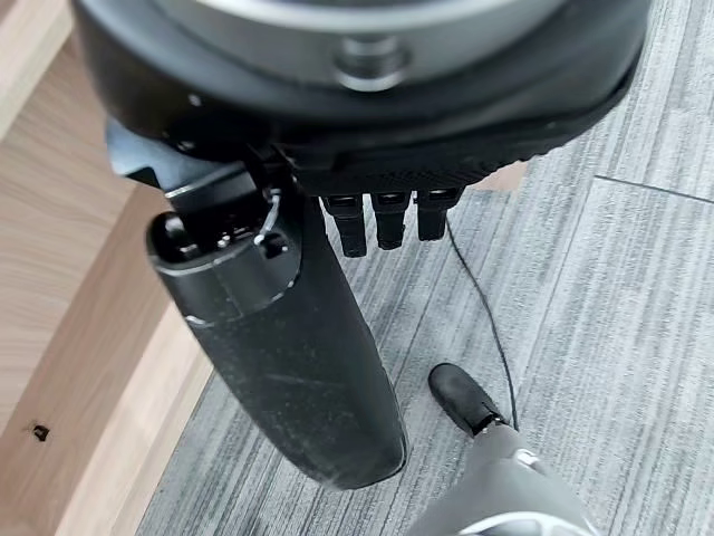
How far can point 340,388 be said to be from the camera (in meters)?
0.082

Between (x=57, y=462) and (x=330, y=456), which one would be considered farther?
(x=57, y=462)

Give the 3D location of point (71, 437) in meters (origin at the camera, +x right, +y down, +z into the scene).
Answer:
(-0.505, 0.283, 0.597)

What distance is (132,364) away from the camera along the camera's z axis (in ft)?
1.995

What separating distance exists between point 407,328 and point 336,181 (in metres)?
0.554

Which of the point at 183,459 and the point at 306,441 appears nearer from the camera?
the point at 306,441

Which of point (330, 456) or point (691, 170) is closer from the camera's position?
point (330, 456)

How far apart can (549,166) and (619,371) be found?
360 mm

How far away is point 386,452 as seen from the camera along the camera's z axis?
3.87 inches

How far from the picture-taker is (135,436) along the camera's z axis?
22.79 inches

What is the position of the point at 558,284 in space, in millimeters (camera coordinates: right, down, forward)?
(333, 10, 556)

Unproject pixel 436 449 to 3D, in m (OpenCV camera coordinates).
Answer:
(0.131, 0.277, 0.546)

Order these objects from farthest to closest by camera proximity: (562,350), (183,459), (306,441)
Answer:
(183,459), (562,350), (306,441)

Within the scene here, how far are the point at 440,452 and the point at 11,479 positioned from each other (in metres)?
0.774

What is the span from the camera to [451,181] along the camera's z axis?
7.0 cm

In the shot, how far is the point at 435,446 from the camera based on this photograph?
21.55 inches

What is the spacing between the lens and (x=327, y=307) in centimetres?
7.6

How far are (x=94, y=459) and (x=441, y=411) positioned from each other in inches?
23.70

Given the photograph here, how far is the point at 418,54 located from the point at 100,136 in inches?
30.51

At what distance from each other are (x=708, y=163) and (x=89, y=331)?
44.54 inches

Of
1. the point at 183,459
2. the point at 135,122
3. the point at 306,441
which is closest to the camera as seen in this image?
the point at 135,122

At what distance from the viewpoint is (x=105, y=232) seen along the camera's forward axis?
0.680 meters

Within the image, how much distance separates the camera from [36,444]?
1.998 feet
